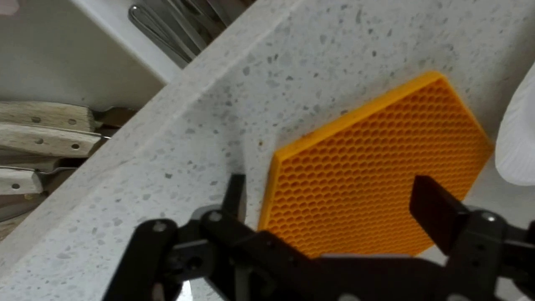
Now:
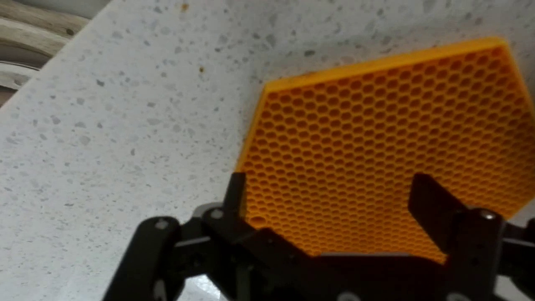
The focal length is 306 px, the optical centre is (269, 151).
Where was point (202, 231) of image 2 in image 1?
on the gripper
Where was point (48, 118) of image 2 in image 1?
[110, 222]
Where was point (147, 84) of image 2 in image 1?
[212, 166]
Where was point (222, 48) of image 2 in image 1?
[278, 122]
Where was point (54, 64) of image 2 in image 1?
[125, 169]
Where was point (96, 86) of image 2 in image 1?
[164, 179]
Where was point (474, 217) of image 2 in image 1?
on the gripper
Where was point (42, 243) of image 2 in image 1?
out of view
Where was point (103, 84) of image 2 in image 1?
[170, 176]
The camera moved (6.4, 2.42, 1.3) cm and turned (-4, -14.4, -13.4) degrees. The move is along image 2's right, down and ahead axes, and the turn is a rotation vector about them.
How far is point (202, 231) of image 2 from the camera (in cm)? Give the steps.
Match in image 1: it moves with the camera, so can't triangulate
Depth: about 11.2 cm
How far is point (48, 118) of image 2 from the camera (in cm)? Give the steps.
Match in image 1: (110, 222)
Lens distortion: small
With the camera's turn undone = (110, 222) rotated by (4, 14.4, 13.4) degrees = (190, 168)
Parallax in x = 190 - 48 = 142 px
Pixels from centre = 190 - 269 = -79 px
Depth = (focal length * move right - pixels from centre * move ahead) / parallax = (306 * 6.4 - (-79) * 1.3) / 142 = (1958.4 - (-102.7)) / 142 = 2061.1 / 142 = 14.5 cm
